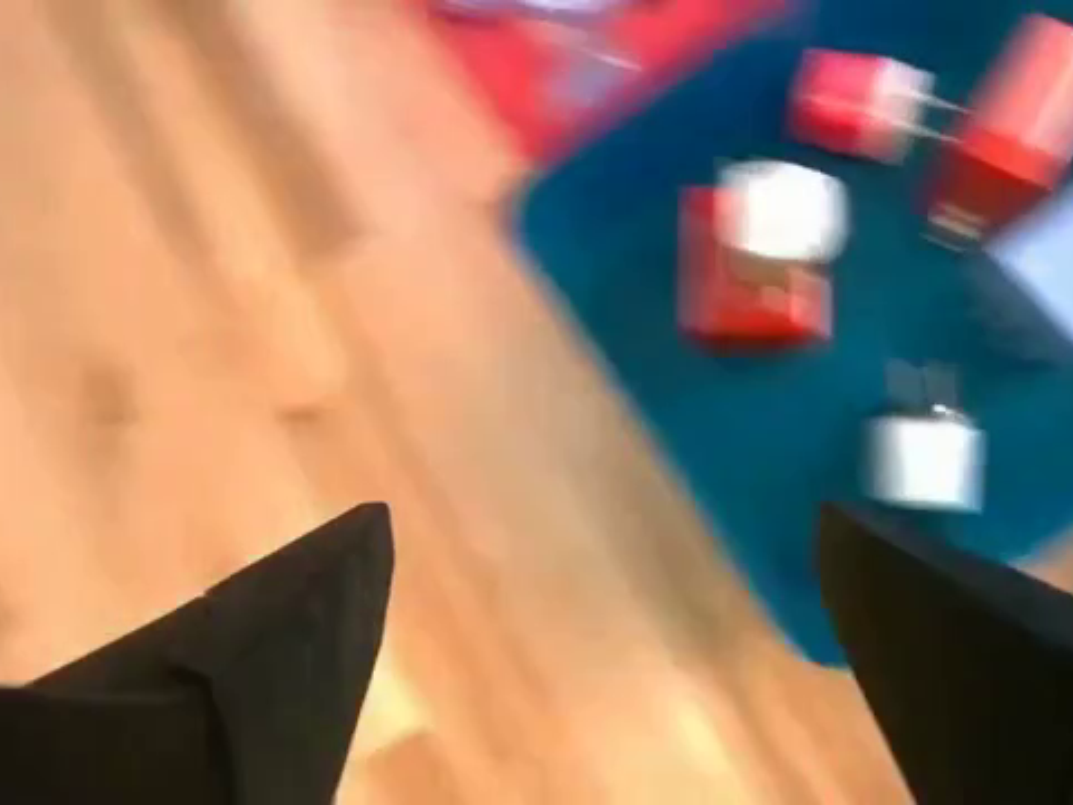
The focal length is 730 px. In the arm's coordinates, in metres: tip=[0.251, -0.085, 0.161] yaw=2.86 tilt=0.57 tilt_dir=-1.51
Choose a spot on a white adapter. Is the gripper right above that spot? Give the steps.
White adapter: pixel (926, 457)
Going straight down, the gripper lands at: (672, 531)
Error right in the image ≈ 0.089 m
Error up in the image ≈ 0.026 m
Image right, in the arm's axes = (cos(yaw), sin(yaw)) = (cos(2.86), sin(2.86)) = (-0.961, 0.278)
Image up, in the arm's axes = (-sin(yaw), cos(yaw)) = (-0.278, -0.961)
Move = error right × image right + error up × image up = 0.089 × (-0.961, 0.278) + 0.026 × (-0.278, -0.961) = (-0.093, 0.000) m
Target = tip + move = (0.251, -0.085) + (-0.093, 0.000) = (0.158, -0.085) m
Distance to move = √((-0.093)² + 0.000²) = 0.093 m
Lined up (within 0.02 m)? 0.093 ≥ 0.02, so no
